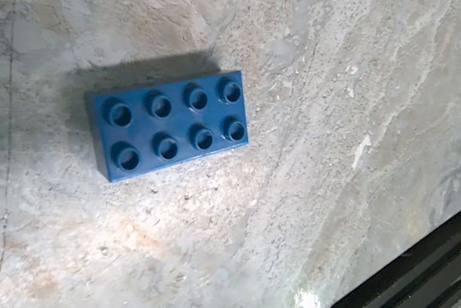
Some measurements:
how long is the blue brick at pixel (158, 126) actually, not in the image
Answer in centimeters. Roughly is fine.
Approx. 6 cm.
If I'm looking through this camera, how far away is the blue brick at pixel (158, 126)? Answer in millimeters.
Approx. 164 mm.
